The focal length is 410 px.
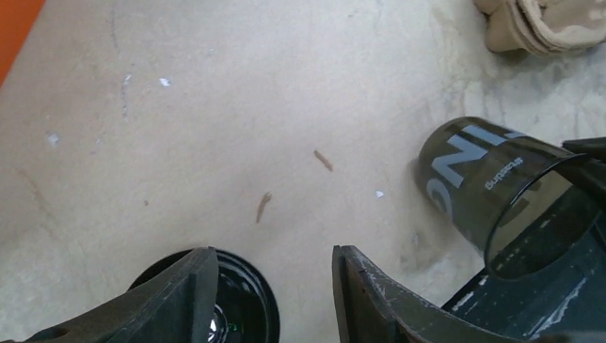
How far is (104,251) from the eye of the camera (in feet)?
0.725

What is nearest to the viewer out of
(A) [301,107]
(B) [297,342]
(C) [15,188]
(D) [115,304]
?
(D) [115,304]

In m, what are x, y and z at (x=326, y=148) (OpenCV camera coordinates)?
(0.017, -0.016, 0.287)

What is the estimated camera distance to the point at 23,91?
0.722 ft

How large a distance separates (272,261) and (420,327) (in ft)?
0.614

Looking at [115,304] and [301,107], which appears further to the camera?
[301,107]

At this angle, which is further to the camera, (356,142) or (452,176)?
(356,142)

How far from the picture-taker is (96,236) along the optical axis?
8.68 inches

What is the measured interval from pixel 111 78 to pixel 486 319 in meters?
0.315

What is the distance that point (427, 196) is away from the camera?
314 millimetres

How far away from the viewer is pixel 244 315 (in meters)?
0.229

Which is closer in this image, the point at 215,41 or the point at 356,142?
the point at 215,41

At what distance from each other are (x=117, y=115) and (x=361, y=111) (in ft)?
0.551

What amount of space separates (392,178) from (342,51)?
0.103m

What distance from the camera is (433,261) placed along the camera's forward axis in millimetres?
305

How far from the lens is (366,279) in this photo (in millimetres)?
108

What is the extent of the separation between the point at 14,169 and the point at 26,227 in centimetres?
3.2

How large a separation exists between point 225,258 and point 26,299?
0.103m

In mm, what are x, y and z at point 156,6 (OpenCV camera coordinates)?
(-93, -105, 259)

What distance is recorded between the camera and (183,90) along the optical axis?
0.837 ft

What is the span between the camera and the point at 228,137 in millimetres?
261

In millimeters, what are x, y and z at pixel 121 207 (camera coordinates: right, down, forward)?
(-104, 21, 228)

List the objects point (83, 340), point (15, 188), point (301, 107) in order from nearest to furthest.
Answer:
point (83, 340), point (15, 188), point (301, 107)
